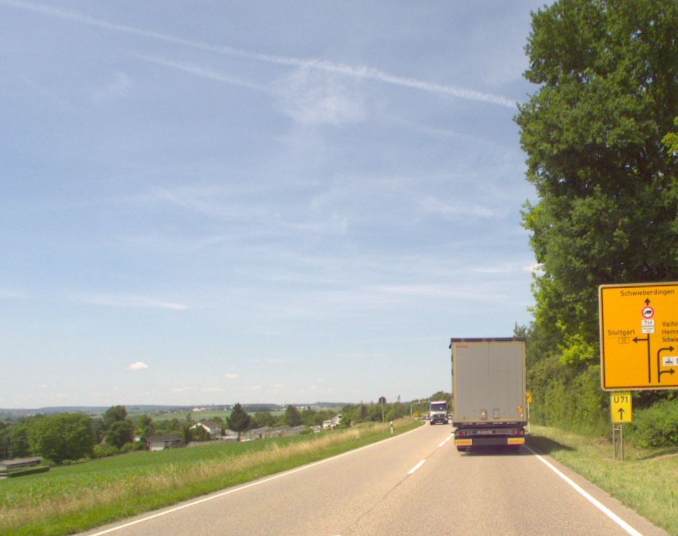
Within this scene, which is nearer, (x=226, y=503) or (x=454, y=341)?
(x=226, y=503)

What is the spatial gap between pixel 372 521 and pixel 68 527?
4.67 m

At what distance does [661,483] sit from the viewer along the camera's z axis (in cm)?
994

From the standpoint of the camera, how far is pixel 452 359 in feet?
62.9

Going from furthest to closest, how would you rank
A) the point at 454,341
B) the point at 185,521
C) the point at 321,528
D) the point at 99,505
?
the point at 454,341 > the point at 99,505 > the point at 185,521 > the point at 321,528

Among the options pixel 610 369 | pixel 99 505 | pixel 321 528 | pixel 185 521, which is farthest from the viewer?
pixel 610 369

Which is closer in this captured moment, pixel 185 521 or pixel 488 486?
pixel 185 521

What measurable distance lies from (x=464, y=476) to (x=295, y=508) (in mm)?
4956

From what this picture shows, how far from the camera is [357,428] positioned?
43.1 m

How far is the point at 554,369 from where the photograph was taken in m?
42.8

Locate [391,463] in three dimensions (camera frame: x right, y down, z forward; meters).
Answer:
(1.58, 5.86, 18.24)

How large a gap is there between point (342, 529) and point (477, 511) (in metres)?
2.15

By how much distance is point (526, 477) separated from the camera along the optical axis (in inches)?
495

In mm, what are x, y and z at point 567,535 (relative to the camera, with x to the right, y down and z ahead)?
(2666, 3075, 6419)

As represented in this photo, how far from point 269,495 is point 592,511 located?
6.93m

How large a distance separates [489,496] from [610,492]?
2158mm

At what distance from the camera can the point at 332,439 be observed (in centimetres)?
3485

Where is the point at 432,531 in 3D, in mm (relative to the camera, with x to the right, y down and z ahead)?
(1117, 3196, 7085)

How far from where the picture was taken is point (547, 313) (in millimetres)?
36405

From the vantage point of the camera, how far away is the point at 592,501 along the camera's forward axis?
8890 millimetres

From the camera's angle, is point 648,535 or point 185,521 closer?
point 648,535

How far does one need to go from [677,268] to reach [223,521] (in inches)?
681

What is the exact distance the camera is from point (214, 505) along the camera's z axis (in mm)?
11411
